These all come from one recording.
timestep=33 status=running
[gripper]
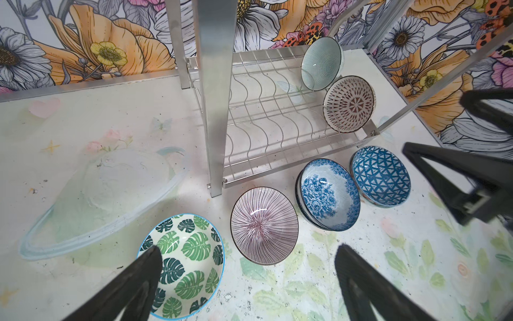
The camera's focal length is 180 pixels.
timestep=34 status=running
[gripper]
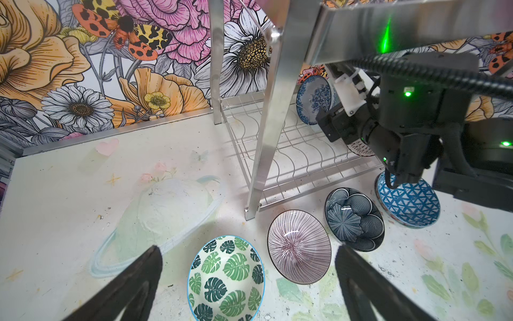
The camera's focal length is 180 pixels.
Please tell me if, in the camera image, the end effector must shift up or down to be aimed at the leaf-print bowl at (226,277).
down
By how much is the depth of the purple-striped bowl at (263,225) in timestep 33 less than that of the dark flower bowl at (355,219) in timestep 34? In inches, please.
2.0
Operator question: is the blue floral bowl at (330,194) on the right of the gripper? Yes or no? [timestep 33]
Yes
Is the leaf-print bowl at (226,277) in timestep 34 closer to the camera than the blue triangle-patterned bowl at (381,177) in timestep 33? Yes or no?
Yes
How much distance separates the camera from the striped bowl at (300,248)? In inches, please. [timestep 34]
13.9
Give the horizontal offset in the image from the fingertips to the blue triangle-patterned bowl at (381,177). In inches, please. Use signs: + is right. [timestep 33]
11.6
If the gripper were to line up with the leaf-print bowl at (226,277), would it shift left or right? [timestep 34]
left
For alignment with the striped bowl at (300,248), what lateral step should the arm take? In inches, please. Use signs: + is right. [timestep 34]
4.0
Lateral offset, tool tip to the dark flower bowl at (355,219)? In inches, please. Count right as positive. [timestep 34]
9.1
